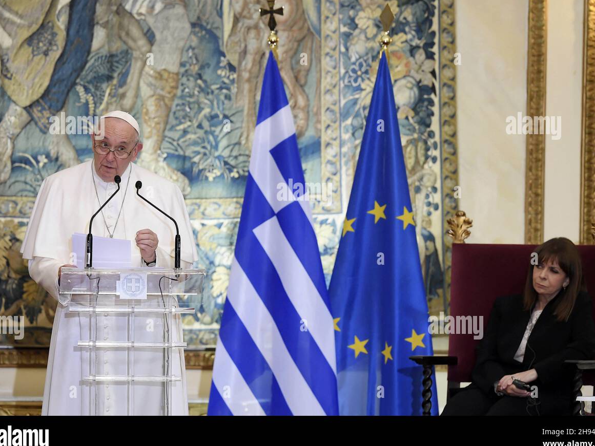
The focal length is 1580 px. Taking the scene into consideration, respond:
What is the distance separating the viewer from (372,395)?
29.4ft

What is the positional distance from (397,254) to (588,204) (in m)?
1.81

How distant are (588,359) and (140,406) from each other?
2.34m

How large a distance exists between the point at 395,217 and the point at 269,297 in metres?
1.01

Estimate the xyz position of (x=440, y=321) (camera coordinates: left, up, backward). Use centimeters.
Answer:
(-94, -64, -1028)

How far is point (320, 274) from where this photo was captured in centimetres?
859

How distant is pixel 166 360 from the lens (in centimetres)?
627

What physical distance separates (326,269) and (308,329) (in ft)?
6.37

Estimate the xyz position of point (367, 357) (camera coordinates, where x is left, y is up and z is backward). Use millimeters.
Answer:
(-400, -770, -9048)

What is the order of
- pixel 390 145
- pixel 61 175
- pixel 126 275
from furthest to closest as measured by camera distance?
pixel 390 145
pixel 61 175
pixel 126 275

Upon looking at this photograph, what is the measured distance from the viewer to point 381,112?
9.38 meters

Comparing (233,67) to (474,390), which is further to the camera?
(233,67)

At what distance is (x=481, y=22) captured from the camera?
10458mm

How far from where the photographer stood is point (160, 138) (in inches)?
408

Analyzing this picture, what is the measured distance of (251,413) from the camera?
821 cm

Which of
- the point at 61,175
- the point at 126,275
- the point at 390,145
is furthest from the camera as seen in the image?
the point at 390,145

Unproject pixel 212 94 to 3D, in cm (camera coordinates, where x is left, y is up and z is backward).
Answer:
(56, 84, -1037)

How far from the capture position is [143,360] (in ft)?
22.6

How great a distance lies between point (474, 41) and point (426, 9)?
0.38 m

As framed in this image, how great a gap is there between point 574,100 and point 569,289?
8.16 feet

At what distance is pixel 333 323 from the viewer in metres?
8.59

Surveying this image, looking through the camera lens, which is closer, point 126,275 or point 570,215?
point 126,275
